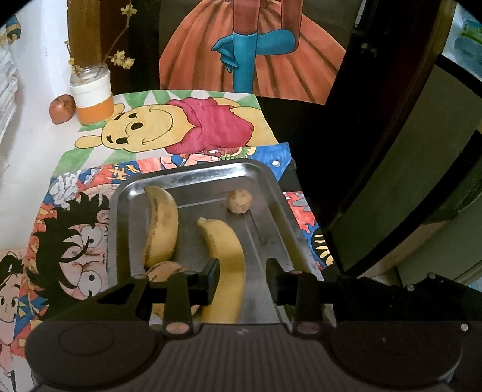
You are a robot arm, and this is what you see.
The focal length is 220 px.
(1) What distance separates the little round brown fruit at x=240, y=199 from the camera? Use a full sentence.
Solution: Measured from the camera, the little round brown fruit at x=240, y=199 is 23.9 cm away.
(2) How wide is the little round brown fruit at x=240, y=199 from the gripper's point of view? Use a full sentence.
Solution: The estimated width of the little round brown fruit at x=240, y=199 is 2.7 cm.
(3) Which of the small banana at x=164, y=218 and the metal tray at x=268, y=230 is at the greater distance from the camera? Use a full sentence.
Solution: Of the small banana at x=164, y=218 and the metal tray at x=268, y=230, the one farther from the camera is the metal tray.
